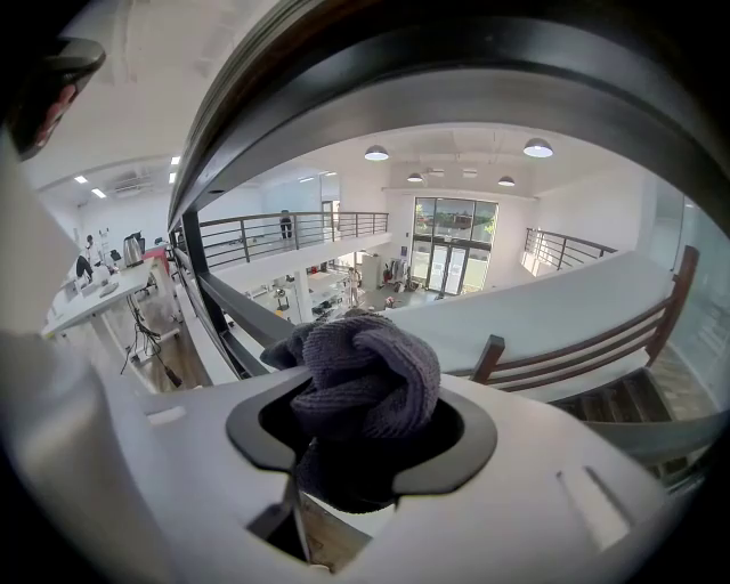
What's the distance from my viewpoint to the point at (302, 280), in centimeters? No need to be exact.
385
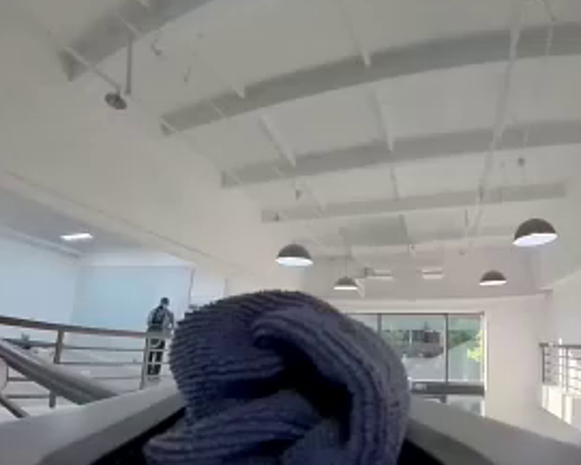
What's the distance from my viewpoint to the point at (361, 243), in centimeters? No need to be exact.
630
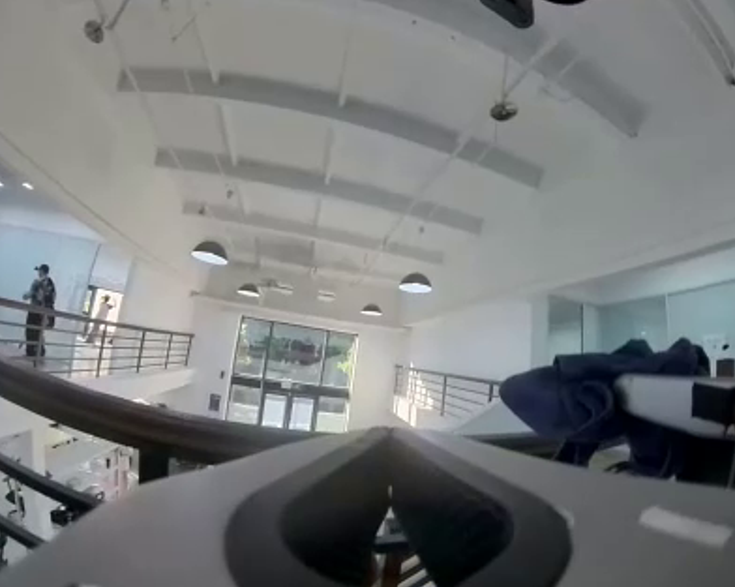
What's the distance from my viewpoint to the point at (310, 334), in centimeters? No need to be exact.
691
